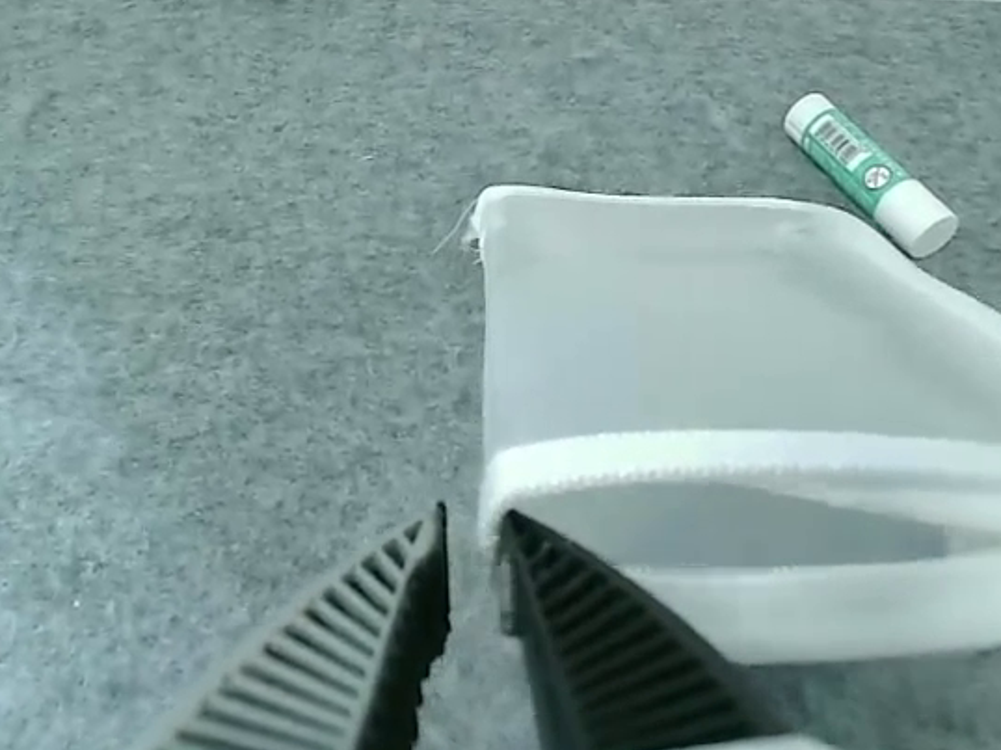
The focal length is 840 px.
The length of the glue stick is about 10 centimeters.
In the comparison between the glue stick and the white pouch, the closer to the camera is the white pouch.
